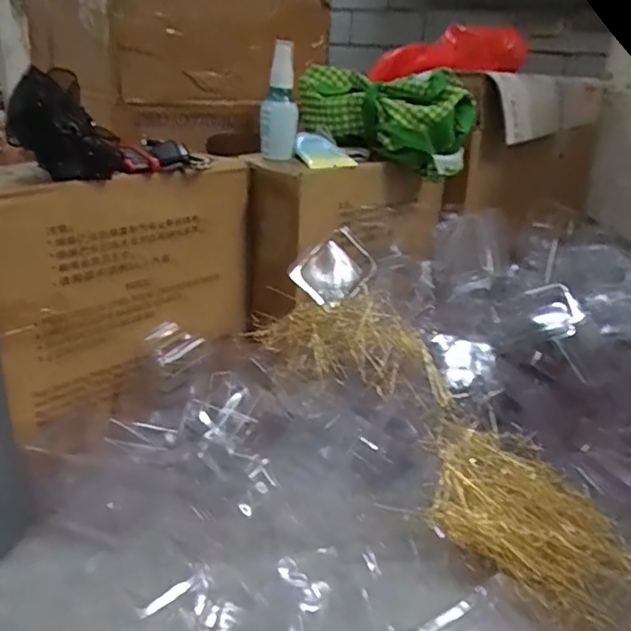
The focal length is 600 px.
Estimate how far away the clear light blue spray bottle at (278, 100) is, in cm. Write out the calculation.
Opposite edges: (284, 40), (275, 161)
Physical size: about 12.9 cm
Apparent size = sqrt((284 - 275)^2 + (161 - 40)^2) = 121 px
Depth = focal length * physical size / apparent size = 600 * 12.9 / 121 = 64.0 cm
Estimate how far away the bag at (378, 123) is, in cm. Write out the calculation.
Opposite edges: (299, 118), (475, 124)
Physical size: about 21.2 cm
Apparent size = sqrt((475 - 299)^2 + (124 - 118)^2) = 176 px
Depth = focal length * physical size / apparent size = 600 * 21.2 / 176 = 72.3 cm
